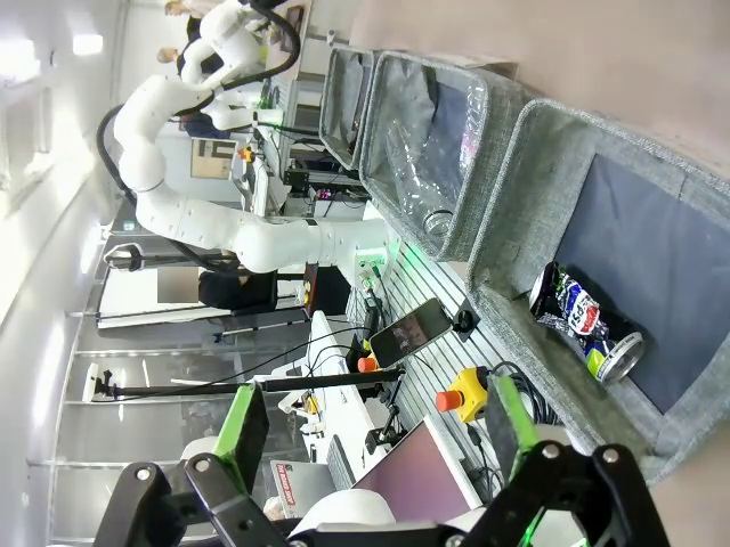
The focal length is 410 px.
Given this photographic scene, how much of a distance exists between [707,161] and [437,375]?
0.709 meters

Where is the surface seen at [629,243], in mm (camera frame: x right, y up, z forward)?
(241, 35, 324)

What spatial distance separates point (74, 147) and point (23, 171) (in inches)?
41.68

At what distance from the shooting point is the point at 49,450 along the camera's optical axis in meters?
2.236

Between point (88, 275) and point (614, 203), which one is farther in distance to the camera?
point (88, 275)

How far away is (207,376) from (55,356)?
143.7 centimetres

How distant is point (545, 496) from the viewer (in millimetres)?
84

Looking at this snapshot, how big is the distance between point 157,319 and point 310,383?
345.2 cm

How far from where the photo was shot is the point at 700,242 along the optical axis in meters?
0.255

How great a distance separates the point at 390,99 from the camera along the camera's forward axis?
629 millimetres

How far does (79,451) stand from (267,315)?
230.8 cm

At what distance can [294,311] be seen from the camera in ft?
14.013

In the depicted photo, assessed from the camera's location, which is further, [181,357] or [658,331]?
[181,357]

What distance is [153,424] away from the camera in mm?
2818

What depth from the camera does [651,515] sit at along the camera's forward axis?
6.8cm

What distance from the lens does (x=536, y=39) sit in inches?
16.14

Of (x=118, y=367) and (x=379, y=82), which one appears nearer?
(x=379, y=82)

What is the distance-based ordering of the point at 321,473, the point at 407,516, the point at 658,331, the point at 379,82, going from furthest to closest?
the point at 321,473, the point at 407,516, the point at 379,82, the point at 658,331

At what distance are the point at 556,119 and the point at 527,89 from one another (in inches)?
4.87

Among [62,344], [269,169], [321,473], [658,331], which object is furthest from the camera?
[62,344]

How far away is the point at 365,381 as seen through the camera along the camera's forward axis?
2.642ft

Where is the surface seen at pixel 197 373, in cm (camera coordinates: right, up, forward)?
(-148.1, -80.8, 338.1)

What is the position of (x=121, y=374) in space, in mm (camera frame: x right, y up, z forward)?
(-2108, -800, 3073)
